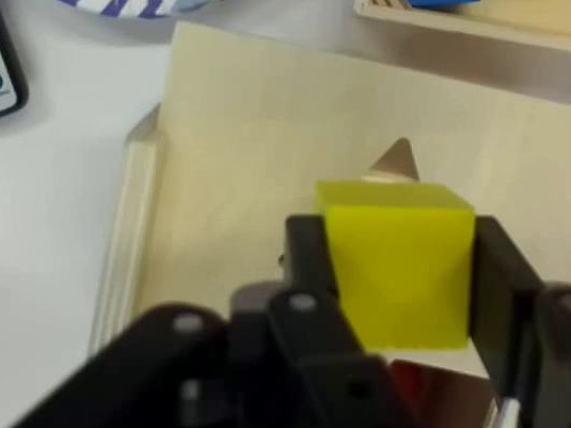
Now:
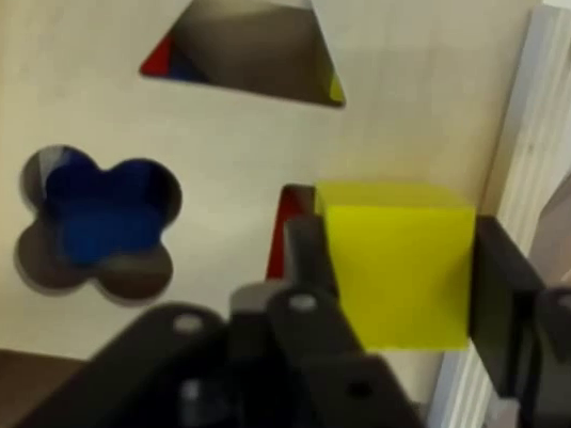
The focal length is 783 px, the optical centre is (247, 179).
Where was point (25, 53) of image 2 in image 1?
[186, 241]
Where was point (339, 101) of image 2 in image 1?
hidden
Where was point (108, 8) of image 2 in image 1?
[258, 210]
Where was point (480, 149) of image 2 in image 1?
hidden
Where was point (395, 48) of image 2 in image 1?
hidden
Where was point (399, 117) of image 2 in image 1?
hidden
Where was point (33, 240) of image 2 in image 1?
hidden
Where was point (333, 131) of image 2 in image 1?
hidden
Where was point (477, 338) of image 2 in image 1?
on the gripper
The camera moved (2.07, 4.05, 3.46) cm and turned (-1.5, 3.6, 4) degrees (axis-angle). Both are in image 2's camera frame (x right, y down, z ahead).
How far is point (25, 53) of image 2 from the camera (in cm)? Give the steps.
Match in image 1: (186, 241)
Lens distortion: small
With the camera's turn undone = (186, 241) rotated by (1.5, -3.6, -4) degrees = (140, 227)
Disparity in y = 227 - 53 = 174 px
Pixels from centre = 227 - 179 = 48 px
Depth = (focal length * move down - pixels from centre * move ahead) / disparity = (783 * 4.05 - 48 * 3.46) / 174 = (3171.15 - 166.08) / 174 = 3005.07 / 174 = 17.3 cm
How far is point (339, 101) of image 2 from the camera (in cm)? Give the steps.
Match in image 1: hidden, so can't triangulate
Depth by eye: about 18.4 cm
